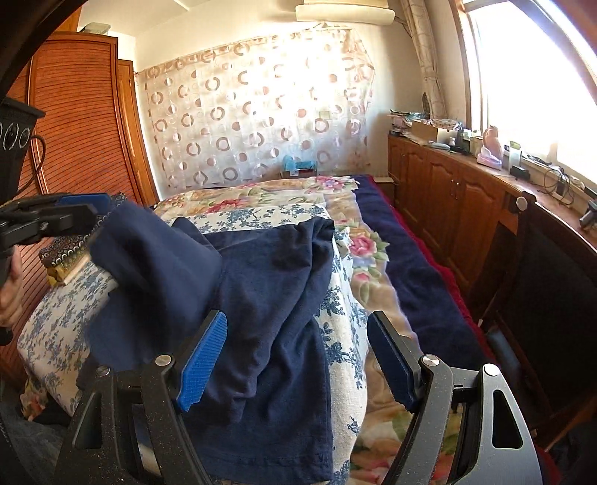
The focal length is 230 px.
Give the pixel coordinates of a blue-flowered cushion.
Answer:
(63, 317)

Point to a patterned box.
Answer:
(63, 257)

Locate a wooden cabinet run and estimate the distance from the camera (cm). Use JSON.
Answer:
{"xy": [459, 194], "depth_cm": 98.4}

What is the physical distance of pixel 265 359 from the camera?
17.1cm

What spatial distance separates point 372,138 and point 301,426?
2.13m

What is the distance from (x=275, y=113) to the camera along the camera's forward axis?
1.72 meters

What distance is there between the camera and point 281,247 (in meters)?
0.29

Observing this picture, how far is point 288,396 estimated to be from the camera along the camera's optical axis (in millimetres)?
152

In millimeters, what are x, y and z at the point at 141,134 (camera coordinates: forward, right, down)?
(1716, -1567, -1236)

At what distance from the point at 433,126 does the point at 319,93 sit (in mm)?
978

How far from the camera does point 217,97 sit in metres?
1.61

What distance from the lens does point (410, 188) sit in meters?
1.56

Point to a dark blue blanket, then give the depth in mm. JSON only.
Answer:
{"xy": [410, 280], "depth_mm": 597}

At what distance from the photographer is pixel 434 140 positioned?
1.18 meters

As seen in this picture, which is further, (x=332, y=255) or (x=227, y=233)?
(x=227, y=233)

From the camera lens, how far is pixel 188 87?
4.979ft

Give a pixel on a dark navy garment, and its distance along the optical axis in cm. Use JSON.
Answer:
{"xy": [261, 299], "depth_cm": 22.4}

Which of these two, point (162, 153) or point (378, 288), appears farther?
point (162, 153)

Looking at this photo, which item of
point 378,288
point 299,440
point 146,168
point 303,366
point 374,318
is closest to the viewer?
point 374,318

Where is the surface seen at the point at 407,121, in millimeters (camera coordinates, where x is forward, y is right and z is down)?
(1420, 840, -1043)

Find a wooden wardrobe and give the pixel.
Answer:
[82, 123]

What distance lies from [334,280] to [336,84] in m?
1.96

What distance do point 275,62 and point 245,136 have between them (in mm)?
743
